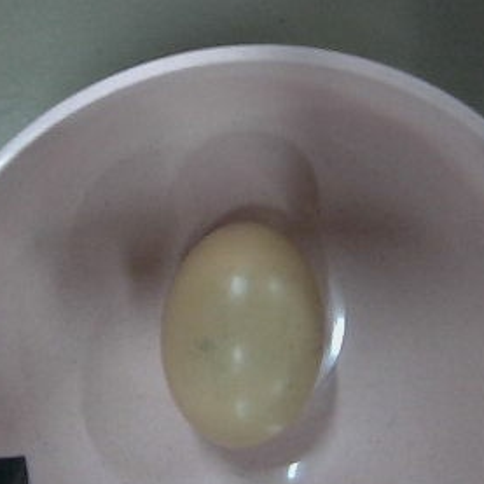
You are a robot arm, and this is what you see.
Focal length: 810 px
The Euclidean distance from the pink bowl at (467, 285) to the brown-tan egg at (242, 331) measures two inches.
